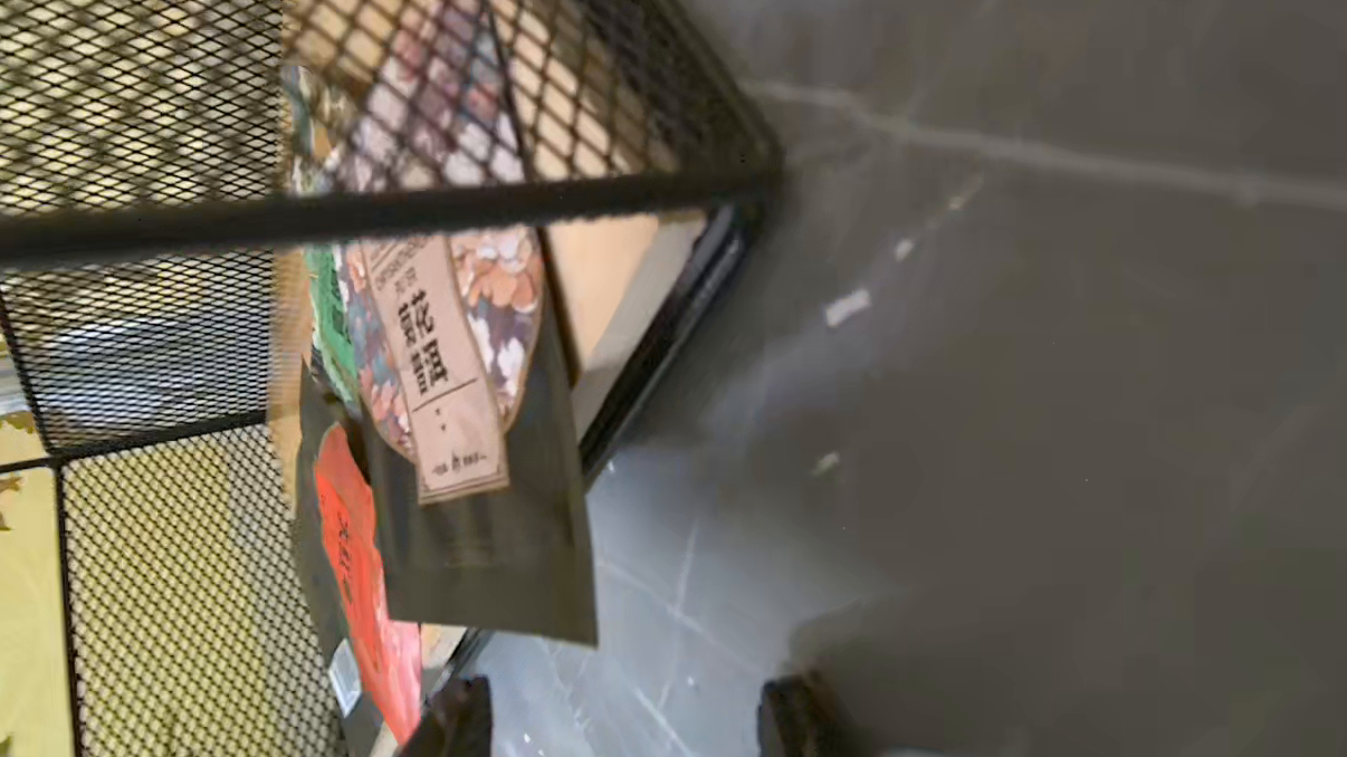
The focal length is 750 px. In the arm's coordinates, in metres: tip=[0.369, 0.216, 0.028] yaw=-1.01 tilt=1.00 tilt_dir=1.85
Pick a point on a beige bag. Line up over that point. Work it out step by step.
Beige bag: at (454, 362)
Spot straight below the gripper: (724, 664)
Offset right in the picture ≈ -0.042 m
Offset up in the picture ≈ 0.033 m
Picture right, in the arm's axes = (cos(yaw), sin(yaw)) = (cos(-1.01), sin(-1.01)) = (0.532, -0.847)
Picture up, in the arm's axes = (-sin(yaw), cos(yaw)) = (0.847, 0.532)
Move = offset right * picture right + offset up * picture up = -0.042 * (0.532, -0.847) + 0.033 * (0.847, 0.532) = (0.006, 0.053) m
New position = tip + move = (0.369, 0.216) + (0.006, 0.053) = (0.375, 0.269) m
Distance to move = sqrt(0.006^2 + 0.053^2) = 0.053 m
Lined up to begin with (within 0.02 m)? 0.053 >= 0.02, so no
